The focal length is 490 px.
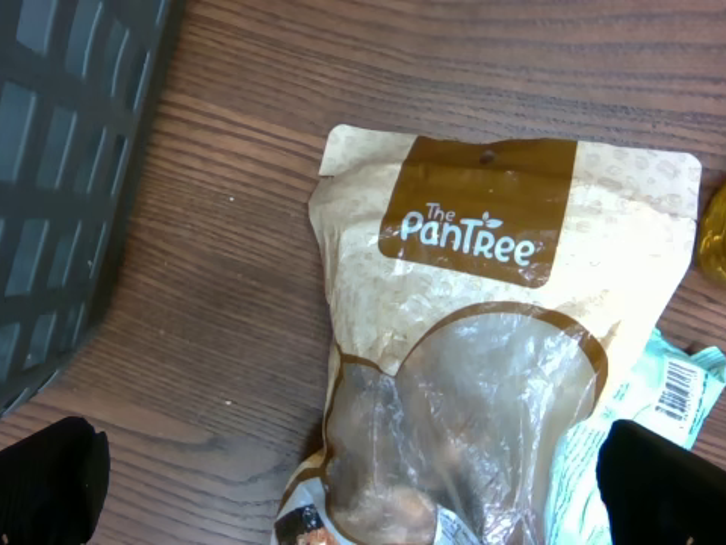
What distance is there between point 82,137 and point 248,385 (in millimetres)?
144

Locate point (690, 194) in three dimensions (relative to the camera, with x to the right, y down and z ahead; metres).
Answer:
(0.123, -0.029, 0.191)

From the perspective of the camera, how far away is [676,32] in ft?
0.785

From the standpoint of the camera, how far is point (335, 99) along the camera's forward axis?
0.244 m

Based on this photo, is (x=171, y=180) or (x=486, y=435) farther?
(x=171, y=180)

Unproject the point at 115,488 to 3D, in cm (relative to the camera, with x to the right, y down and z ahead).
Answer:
(-13.5, 11.7, 25.8)

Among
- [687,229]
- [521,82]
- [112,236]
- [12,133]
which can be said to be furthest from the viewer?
[521,82]

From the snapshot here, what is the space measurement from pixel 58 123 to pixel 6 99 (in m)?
0.026

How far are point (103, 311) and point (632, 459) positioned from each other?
238 millimetres

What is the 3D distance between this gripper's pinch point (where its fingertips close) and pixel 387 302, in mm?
113

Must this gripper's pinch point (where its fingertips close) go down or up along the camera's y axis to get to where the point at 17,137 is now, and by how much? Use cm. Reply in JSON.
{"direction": "up", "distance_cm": 7.1}

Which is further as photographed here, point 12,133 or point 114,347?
point 114,347

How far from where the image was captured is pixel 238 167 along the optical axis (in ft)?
0.809

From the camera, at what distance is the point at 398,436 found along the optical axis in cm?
19.8

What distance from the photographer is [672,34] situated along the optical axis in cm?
23.9

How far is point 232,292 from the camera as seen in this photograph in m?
0.250

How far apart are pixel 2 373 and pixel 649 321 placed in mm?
230

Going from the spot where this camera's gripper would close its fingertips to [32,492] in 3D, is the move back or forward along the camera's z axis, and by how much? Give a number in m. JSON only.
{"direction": "back", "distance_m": 0.023}

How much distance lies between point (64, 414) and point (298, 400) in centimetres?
12.9

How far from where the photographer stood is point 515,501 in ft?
0.614

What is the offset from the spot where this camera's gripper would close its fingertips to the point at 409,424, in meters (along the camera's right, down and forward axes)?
(0.024, 0.026, 0.101)

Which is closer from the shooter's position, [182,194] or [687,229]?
[687,229]

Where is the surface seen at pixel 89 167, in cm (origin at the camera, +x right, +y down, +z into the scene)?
(-9.9, -3.8, 17.2)

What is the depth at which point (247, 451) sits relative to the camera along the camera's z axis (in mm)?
255

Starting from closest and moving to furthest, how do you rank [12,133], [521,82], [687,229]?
[12,133]
[687,229]
[521,82]

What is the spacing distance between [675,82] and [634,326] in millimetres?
131

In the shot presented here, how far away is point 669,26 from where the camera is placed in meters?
0.239
